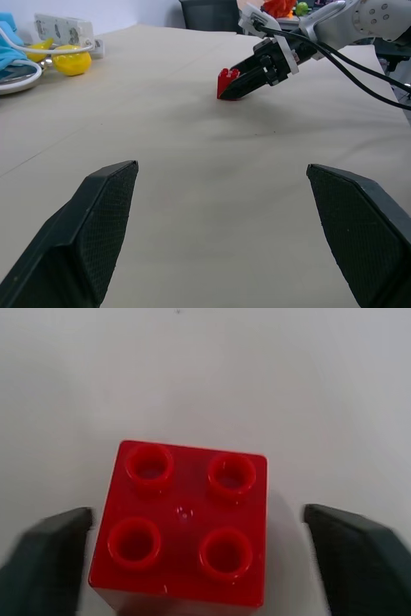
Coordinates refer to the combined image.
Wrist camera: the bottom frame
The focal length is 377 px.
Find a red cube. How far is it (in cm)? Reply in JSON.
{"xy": [182, 532], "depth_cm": 8.0}
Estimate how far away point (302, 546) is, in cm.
10.5
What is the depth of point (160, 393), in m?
0.137
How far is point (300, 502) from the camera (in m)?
0.113
